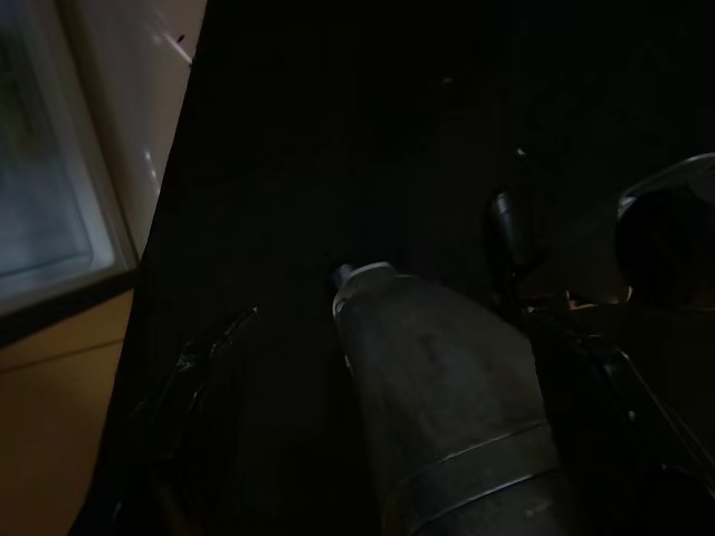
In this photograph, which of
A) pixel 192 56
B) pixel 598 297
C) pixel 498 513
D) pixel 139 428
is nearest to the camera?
pixel 139 428

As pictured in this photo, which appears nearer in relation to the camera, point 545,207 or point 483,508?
point 483,508

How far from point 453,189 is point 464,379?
20.11 inches

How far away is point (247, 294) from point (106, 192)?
8.26 inches

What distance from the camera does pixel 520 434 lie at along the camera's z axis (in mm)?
110

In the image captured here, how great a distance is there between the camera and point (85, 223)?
1.605 ft

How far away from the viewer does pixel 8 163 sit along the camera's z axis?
1.367 feet

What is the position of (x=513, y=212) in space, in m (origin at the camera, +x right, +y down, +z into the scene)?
(0.203, -0.070, 0.588)

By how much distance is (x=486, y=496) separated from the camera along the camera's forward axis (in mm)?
99

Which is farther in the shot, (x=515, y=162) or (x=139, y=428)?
(x=515, y=162)

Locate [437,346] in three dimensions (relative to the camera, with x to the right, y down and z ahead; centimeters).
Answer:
(2.6, 2.7, 14.8)

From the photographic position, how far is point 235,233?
1.947 ft

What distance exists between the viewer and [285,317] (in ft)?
2.03

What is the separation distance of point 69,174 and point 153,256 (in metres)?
0.14

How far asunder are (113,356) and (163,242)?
0.17m

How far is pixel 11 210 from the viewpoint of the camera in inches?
17.10

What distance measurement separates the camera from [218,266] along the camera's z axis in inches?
23.48

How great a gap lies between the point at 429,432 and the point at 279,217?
1.668ft

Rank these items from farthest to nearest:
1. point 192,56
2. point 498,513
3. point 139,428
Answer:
point 192,56 > point 498,513 > point 139,428

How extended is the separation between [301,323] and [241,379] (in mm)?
532

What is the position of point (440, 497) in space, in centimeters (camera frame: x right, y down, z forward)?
(1.9, 5.4, 10.4)

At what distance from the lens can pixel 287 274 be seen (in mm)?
613

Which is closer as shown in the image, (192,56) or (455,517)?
(455,517)
